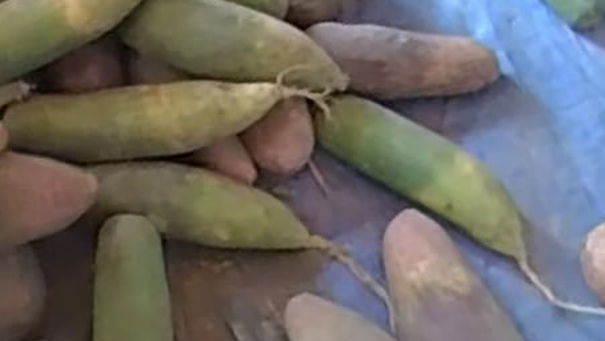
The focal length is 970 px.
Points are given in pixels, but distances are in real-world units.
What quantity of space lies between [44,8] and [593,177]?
1.562ft

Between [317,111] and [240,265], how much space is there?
0.138 meters

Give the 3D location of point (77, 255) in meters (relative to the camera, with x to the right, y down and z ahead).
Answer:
(-0.168, 0.063, 0.719)

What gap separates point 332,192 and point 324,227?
0.032m

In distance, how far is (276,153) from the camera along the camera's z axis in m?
0.785

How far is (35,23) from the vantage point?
67.8cm

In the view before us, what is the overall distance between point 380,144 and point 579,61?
0.224m

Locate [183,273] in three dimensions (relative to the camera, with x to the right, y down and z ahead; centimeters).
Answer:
(-9.5, 8.1, 76.8)

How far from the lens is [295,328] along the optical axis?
0.733 metres

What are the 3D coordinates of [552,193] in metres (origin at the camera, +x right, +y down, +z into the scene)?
(0.206, 0.018, 0.835)

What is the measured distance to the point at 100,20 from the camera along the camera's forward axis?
0.701m

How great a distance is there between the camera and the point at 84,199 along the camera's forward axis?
692mm

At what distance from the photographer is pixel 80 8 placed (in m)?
0.687

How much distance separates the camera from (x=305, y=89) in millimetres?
755

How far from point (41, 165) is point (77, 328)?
12.9cm

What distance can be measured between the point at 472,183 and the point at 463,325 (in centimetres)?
11.6

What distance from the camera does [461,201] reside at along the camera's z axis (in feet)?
2.539

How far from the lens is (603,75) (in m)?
0.884
